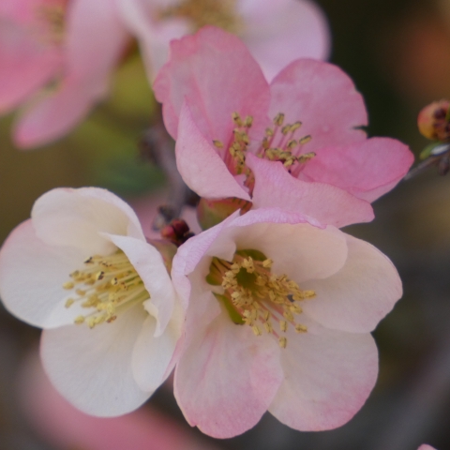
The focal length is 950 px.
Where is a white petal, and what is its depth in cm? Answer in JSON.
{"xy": [83, 218], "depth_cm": 14.4}
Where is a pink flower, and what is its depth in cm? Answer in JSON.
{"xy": [277, 145], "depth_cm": 15.0}
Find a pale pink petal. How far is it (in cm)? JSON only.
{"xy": [227, 378], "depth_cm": 14.0}
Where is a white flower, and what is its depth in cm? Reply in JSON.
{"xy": [92, 298], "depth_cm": 14.6}
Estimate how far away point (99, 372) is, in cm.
14.6
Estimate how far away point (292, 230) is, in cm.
13.6
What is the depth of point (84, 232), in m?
0.15
